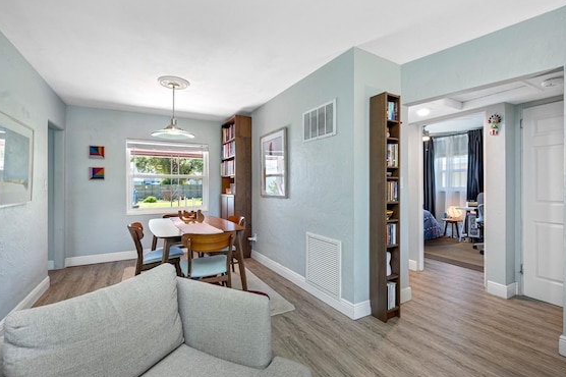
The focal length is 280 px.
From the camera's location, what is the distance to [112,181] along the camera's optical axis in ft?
15.3

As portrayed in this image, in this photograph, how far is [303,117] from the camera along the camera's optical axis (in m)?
3.36

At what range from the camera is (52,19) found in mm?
2177

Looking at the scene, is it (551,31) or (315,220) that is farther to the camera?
(315,220)

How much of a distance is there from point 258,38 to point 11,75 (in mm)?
2236

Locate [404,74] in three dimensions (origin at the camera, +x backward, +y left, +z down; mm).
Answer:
(-2996, -1297, -1209)

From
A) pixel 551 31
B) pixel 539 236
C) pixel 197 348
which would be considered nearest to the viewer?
pixel 197 348

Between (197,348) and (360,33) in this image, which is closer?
(197,348)

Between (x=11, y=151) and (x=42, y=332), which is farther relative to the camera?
(x=11, y=151)

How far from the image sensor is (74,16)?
2131mm

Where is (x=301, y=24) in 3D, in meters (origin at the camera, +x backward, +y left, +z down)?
(-2.25, -0.15, -1.30)

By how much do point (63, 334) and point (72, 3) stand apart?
2170mm

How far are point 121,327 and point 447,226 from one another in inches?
292

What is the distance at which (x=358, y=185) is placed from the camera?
2.64m

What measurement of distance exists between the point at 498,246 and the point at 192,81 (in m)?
4.09

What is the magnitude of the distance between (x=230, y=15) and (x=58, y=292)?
11.7 ft

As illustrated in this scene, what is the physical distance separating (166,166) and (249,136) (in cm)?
167

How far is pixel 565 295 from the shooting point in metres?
2.00

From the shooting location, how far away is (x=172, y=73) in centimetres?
318

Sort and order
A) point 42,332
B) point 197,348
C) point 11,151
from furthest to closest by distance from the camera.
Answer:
point 11,151 > point 197,348 > point 42,332

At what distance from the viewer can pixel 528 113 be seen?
3.16 meters

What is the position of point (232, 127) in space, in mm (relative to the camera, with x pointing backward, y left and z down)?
(-4941, 884, -1062)

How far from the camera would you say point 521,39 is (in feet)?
7.11
